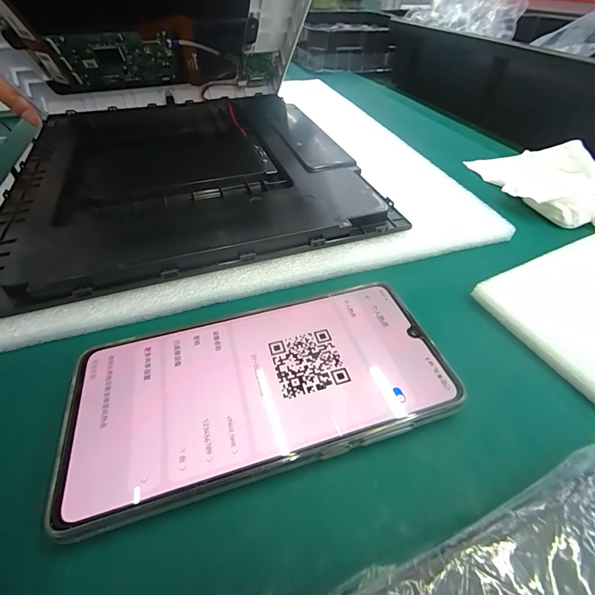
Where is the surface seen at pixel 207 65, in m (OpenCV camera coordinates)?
(-0.088, -0.226, 0.314)

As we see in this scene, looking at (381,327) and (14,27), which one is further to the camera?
(14,27)

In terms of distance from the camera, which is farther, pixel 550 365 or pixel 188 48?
pixel 188 48

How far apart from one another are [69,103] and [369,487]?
0.445 m

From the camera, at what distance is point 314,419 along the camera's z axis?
4.69 inches

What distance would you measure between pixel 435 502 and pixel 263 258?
13.3cm

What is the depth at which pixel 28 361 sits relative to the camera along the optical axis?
0.499ft

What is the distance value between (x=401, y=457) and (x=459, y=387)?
0.035 metres

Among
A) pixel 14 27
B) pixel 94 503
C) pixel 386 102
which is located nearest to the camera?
pixel 94 503

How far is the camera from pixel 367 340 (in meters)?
0.144

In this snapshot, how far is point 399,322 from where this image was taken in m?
0.150

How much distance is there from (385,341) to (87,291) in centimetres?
14.5

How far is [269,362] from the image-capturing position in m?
0.136

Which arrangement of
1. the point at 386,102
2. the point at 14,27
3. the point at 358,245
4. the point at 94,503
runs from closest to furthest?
the point at 94,503 < the point at 358,245 < the point at 14,27 < the point at 386,102

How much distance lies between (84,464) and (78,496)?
1.0 cm

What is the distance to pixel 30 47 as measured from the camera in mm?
255

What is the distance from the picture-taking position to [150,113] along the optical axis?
1.092 ft

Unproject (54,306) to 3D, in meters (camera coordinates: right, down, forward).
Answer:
(-0.118, 0.005, 0.157)

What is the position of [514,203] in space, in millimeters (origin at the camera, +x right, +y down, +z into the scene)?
(163, -70, 241)

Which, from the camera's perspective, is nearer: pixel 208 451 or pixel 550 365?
pixel 208 451

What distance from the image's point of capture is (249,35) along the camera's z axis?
0.964 feet

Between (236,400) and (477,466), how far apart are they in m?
0.093

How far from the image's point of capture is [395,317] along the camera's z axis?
152mm
